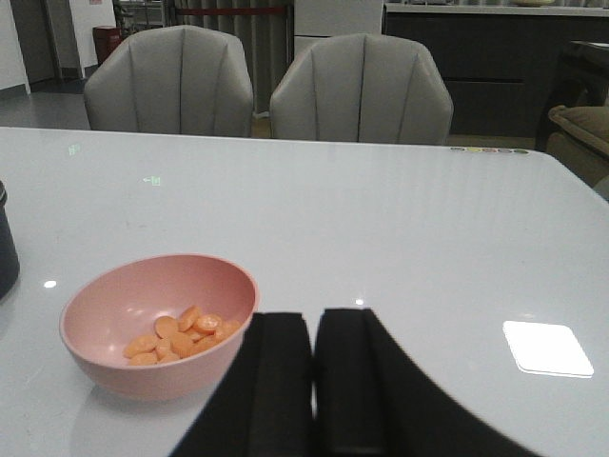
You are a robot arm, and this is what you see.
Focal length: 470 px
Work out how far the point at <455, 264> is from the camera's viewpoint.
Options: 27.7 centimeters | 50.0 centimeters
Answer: 50.0 centimeters
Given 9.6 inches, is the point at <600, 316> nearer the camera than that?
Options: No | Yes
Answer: No
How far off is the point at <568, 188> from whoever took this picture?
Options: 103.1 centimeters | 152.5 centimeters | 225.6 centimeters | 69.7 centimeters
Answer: 69.7 centimeters
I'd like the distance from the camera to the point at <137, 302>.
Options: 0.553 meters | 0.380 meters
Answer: 0.380 meters
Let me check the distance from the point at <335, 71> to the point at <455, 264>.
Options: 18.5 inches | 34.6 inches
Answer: 34.6 inches
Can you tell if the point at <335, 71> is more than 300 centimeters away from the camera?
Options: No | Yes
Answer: No
